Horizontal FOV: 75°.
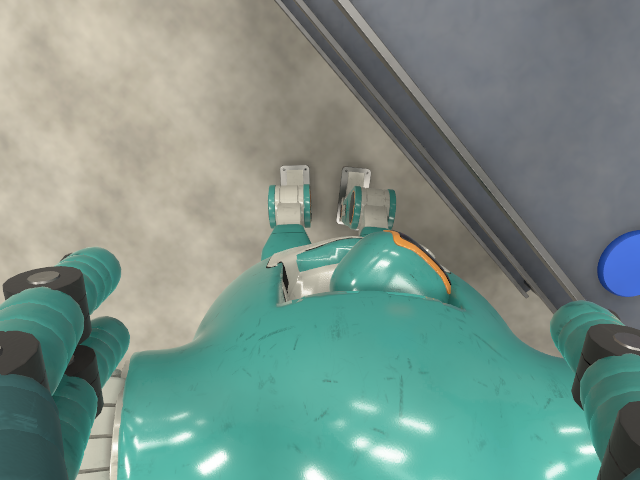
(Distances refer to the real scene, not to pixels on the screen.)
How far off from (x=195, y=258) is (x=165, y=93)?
55.8 cm

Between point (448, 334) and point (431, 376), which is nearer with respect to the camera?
point (431, 376)

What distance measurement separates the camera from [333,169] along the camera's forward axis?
1397 millimetres

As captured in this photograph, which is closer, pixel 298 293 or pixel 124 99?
pixel 298 293

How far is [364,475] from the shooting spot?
0.26 meters

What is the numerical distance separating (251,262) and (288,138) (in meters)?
0.46

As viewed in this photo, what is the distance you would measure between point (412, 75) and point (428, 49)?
3.7 centimetres

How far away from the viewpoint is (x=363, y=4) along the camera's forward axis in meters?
0.52

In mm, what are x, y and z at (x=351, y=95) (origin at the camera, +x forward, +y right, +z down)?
(1324, 100, -461)

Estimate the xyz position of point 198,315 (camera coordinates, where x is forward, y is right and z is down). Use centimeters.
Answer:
(155.6, -45.5, 28.3)

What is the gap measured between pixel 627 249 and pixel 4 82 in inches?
65.55

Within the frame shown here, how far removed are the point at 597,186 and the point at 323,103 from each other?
35.50 inches

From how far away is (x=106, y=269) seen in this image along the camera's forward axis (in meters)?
0.12

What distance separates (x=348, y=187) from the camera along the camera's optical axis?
1.38 meters

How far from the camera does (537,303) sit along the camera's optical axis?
1.57m

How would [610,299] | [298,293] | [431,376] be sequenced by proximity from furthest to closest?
1. [610,299]
2. [298,293]
3. [431,376]

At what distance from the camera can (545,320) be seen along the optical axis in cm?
159.5

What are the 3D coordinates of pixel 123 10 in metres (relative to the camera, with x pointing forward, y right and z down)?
(1.235, -0.584, -0.682)

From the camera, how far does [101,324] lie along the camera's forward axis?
0.407 feet

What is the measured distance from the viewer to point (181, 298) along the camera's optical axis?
5.029 ft

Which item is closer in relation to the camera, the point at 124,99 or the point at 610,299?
the point at 610,299

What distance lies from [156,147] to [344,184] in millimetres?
629

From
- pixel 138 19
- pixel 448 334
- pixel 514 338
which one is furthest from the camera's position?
pixel 138 19
